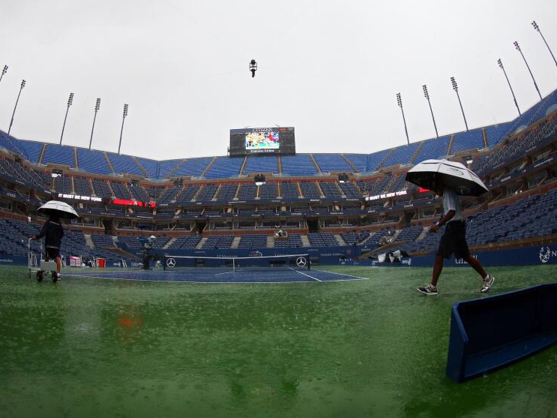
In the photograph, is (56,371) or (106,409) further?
(56,371)

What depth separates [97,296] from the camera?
5473mm

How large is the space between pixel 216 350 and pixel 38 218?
50.2 metres

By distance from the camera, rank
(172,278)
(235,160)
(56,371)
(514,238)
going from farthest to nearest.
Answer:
(235,160)
(514,238)
(172,278)
(56,371)

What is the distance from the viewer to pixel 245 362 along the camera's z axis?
7.23ft

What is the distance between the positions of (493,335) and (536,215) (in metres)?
25.8

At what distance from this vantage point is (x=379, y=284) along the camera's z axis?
7.64 meters

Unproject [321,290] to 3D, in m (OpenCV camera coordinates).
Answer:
(0.90, 1.70, 6.71)

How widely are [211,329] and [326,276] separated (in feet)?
31.2

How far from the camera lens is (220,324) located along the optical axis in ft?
11.1

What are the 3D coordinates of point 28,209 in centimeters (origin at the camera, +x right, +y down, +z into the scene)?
(-3299, 0, 4125)

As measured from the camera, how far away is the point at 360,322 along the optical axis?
3.47 metres

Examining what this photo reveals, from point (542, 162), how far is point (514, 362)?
36.7m

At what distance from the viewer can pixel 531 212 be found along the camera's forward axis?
24432 mm

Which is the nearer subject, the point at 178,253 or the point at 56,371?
the point at 56,371

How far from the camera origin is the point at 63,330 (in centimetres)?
295

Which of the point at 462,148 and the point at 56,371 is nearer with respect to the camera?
the point at 56,371

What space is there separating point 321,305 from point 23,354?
3.49 metres

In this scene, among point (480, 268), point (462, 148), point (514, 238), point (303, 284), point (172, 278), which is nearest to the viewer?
point (480, 268)

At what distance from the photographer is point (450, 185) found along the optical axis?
207 inches

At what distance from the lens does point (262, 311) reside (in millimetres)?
4135

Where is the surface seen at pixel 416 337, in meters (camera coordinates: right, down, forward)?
(1.19, 1.11, 2.81)

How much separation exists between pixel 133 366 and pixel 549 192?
33.2 meters
